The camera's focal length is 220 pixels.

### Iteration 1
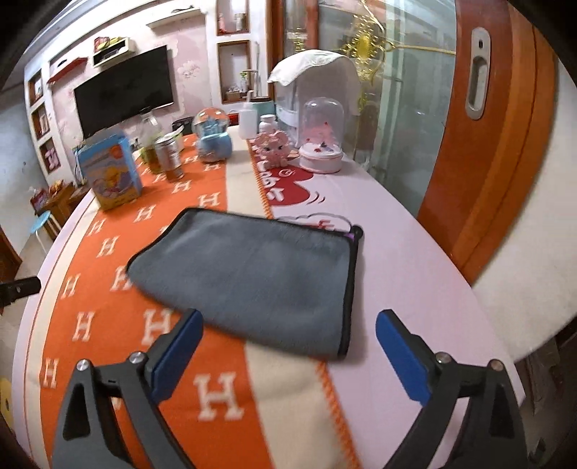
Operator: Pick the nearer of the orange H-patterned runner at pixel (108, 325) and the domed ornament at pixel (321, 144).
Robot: the orange H-patterned runner
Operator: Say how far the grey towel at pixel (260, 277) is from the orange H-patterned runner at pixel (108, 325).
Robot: approximately 230 mm
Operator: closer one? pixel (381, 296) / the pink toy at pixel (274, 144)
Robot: pixel (381, 296)

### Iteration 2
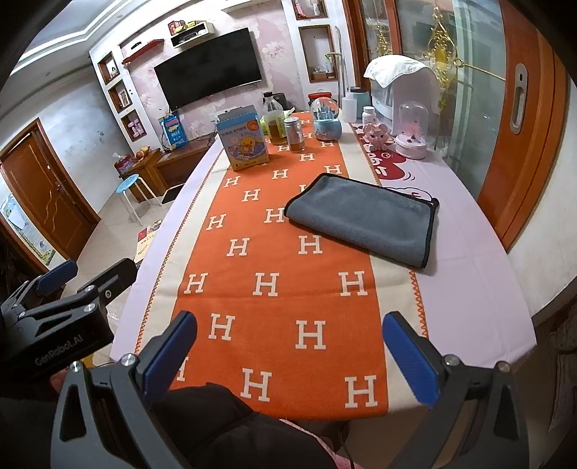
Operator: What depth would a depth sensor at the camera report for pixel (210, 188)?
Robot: approximately 635 mm
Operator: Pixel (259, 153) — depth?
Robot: approximately 636 mm
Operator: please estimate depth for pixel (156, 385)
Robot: approximately 64 mm
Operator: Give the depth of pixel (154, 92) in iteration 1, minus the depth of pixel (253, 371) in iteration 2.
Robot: 1065 mm
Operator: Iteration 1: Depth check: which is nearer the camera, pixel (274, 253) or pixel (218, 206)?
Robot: pixel (274, 253)
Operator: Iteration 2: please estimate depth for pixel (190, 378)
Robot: approximately 290 mm
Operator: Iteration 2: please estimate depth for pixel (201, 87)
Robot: approximately 1735 mm
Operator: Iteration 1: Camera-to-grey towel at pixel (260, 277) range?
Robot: approximately 263 mm
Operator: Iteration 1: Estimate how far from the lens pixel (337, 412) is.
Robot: approximately 163 mm
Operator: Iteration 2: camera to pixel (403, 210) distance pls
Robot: approximately 419 mm
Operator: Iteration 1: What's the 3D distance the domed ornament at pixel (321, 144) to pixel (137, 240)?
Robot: approximately 442 mm
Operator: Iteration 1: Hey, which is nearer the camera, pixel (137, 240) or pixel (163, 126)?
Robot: pixel (137, 240)
